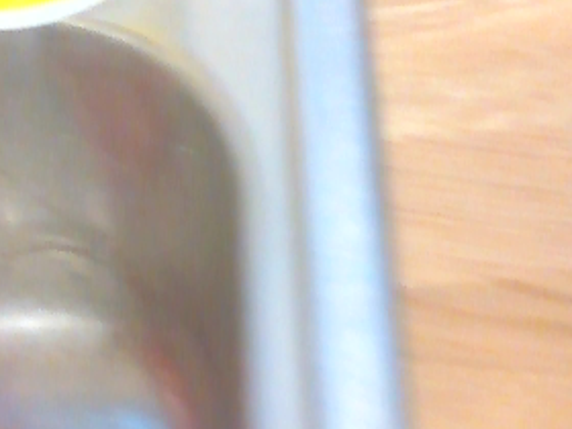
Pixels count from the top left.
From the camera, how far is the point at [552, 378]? 341mm
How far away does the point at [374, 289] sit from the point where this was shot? 348mm
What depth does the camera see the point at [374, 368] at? 336mm
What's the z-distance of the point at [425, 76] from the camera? 386mm
